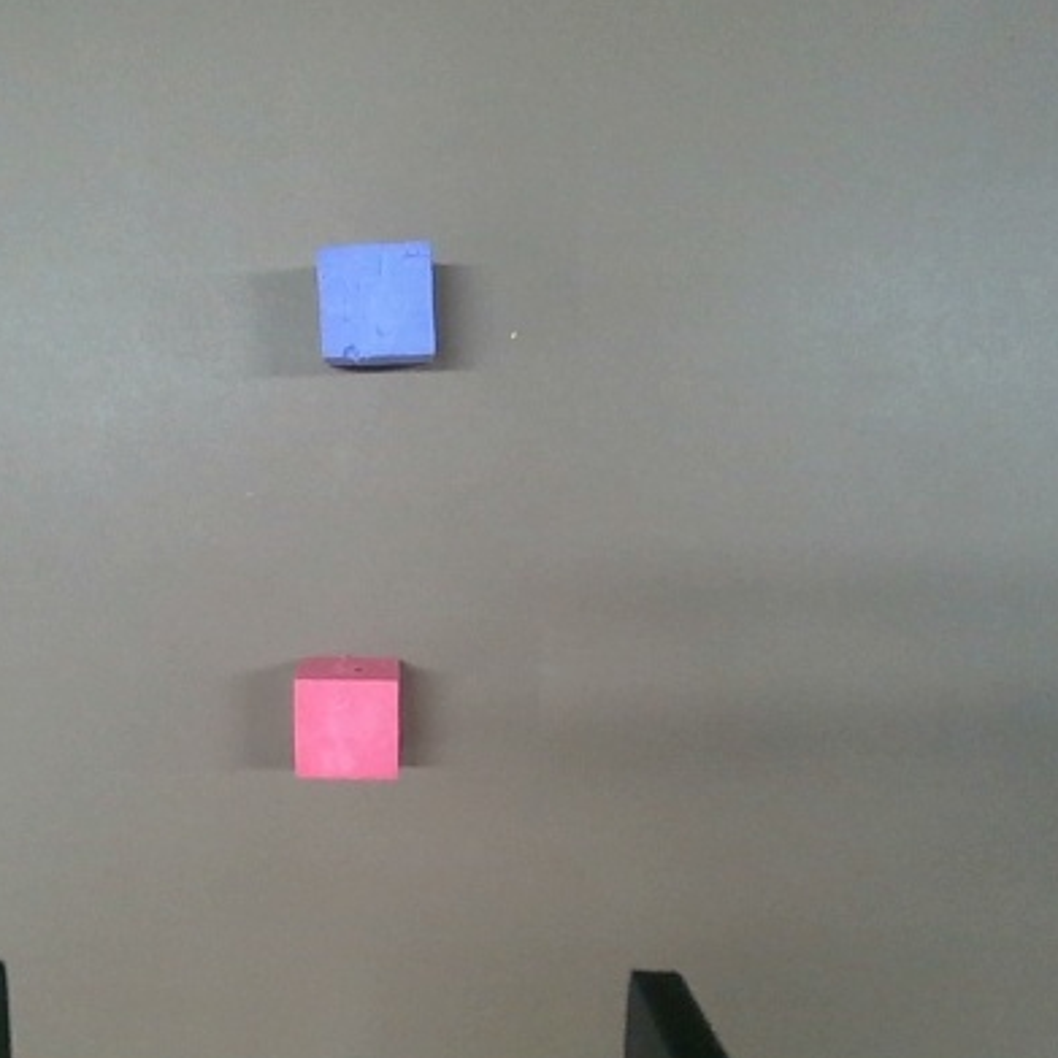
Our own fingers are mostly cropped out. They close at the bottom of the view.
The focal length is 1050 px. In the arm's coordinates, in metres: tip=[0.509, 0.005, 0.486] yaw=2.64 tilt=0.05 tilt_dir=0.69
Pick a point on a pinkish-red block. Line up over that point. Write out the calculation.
Pinkish-red block: at (342, 696)
Going straight down, the gripper lands at: (383, 628)
Gap right in the picture ≈ -0.023 m
Gap up in the picture ≈ -0.032 m
Picture right, in the arm's axes = (cos(yaw), sin(yaw)) = (cos(2.64), sin(2.64)) = (-0.877, 0.481)
Picture up, in the arm's axes = (-sin(yaw), cos(yaw)) = (-0.481, -0.877)
Move = gap right * picture right + gap up * picture up = -0.023 * (-0.877, 0.481) + (-0.032) * (-0.481, -0.877) = (0.036, 0.017) m
Goal = tip + move = (0.509, 0.005) + (0.036, 0.017) = (0.545, 0.022) m
Length of the move = sqrt(0.036^2 + 0.017^2) = 0.040 m
Already lined up (within 0.02 m)? 0.040 >= 0.02, so no
